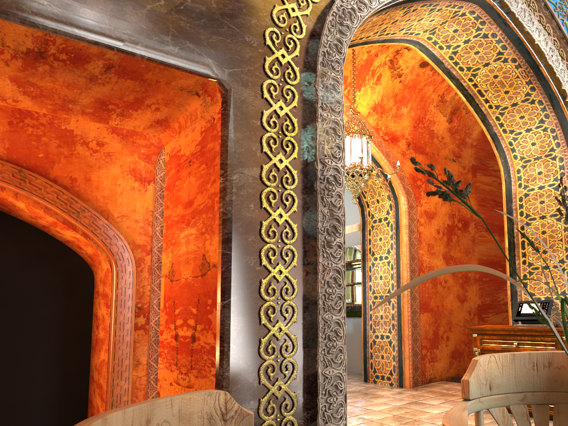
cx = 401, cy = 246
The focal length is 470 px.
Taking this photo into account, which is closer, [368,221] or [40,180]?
[40,180]

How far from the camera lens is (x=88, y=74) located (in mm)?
2598

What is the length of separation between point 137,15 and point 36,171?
320 cm

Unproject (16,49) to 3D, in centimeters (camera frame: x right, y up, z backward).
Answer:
(-190, 97, -233)

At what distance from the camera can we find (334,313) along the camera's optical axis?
2992mm

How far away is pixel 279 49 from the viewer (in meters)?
3.02

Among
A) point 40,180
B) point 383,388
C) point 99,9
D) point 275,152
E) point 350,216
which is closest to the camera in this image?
point 99,9

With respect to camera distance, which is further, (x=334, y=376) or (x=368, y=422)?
(x=368, y=422)

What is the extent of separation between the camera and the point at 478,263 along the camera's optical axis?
9.31 metres

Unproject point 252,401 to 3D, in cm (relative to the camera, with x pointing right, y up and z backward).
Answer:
(-80, -87, -267)

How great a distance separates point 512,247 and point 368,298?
3163mm

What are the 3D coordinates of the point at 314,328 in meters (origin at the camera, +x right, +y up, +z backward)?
(-0.52, -0.51, -2.98)

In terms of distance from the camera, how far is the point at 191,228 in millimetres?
3031

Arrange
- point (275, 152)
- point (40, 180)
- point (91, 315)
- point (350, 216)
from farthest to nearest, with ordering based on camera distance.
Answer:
point (350, 216)
point (91, 315)
point (40, 180)
point (275, 152)

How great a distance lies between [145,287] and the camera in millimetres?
5264

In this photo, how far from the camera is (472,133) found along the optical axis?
30.7 ft

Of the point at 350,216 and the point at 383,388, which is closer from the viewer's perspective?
the point at 383,388

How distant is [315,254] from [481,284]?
6.66m

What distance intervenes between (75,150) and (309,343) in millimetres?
3837

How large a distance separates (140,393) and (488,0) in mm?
5462

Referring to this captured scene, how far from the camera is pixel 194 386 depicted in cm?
282

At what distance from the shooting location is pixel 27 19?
2141 mm

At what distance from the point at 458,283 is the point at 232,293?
258 inches
